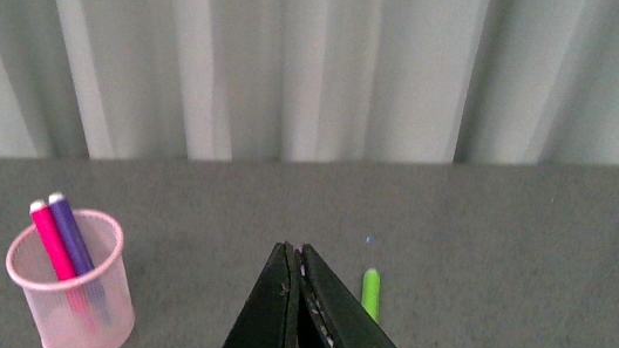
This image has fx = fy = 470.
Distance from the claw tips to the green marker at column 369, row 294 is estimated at 36 centimetres.
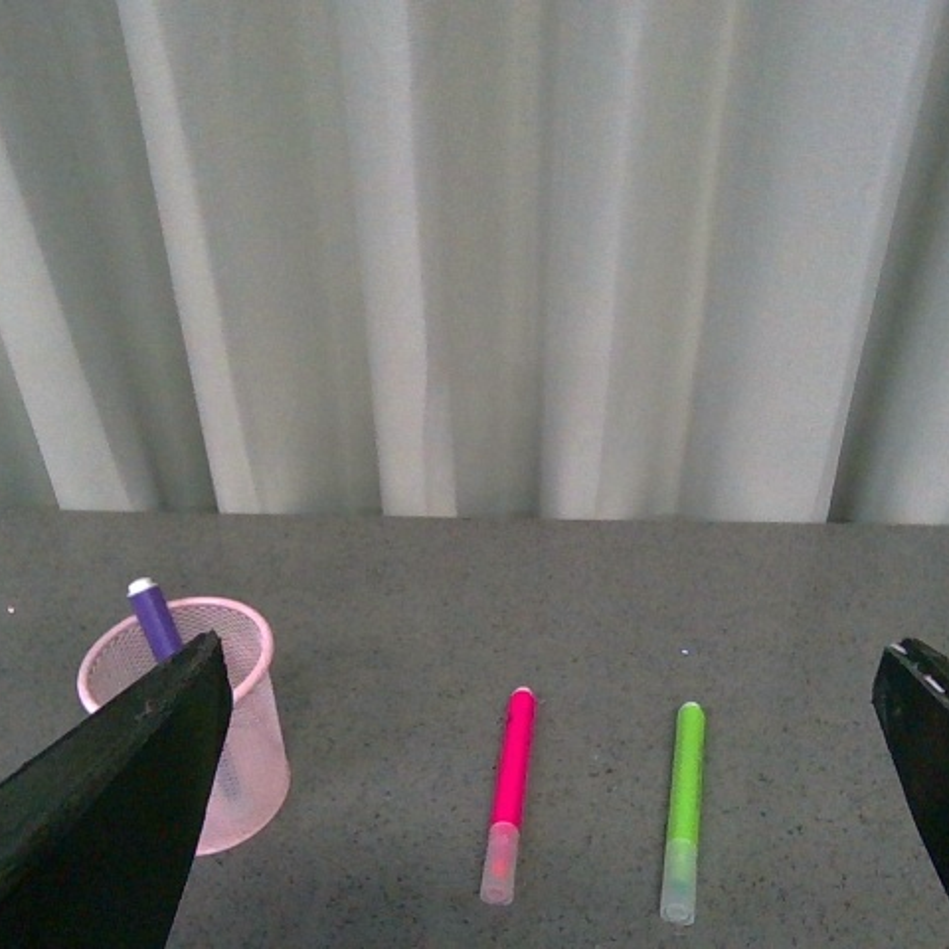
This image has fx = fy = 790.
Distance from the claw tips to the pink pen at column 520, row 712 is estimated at 36 centimetres.
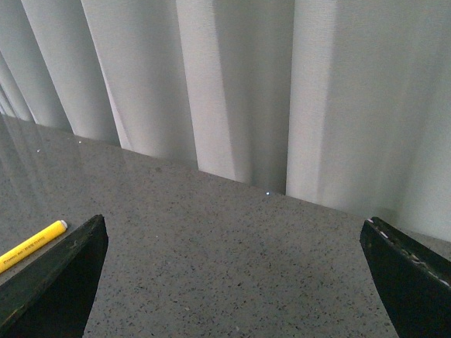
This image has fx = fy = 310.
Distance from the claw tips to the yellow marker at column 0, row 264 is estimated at 34 centimetres.
